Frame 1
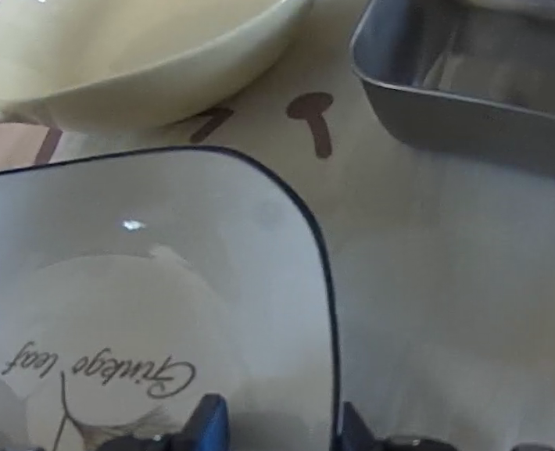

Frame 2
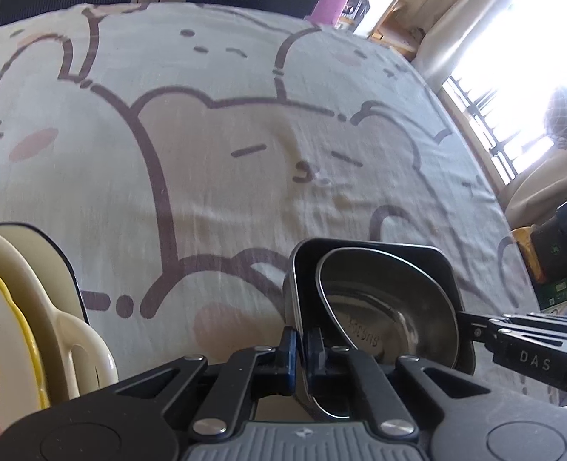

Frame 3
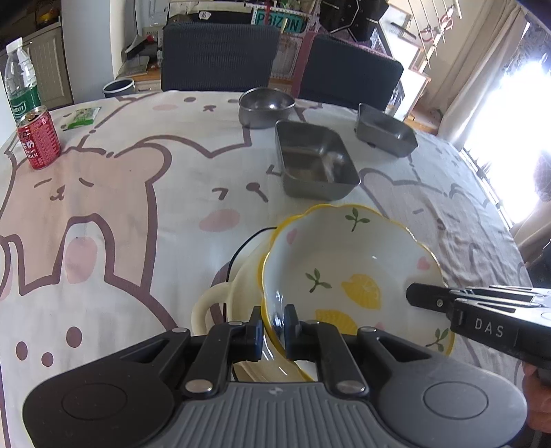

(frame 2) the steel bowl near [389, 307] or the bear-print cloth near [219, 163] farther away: bear-print cloth
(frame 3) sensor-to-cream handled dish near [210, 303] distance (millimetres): 177
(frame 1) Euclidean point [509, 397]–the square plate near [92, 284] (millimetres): 137
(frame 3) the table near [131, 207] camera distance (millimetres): 281
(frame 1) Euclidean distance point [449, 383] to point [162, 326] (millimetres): 91
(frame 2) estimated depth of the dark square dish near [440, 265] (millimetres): 208
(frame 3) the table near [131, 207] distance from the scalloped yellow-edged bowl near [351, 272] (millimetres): 262
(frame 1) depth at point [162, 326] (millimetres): 179
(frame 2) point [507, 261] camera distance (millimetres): 351
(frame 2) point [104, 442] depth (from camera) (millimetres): 46
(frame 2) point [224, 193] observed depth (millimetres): 248
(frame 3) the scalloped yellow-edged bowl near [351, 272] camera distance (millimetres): 204
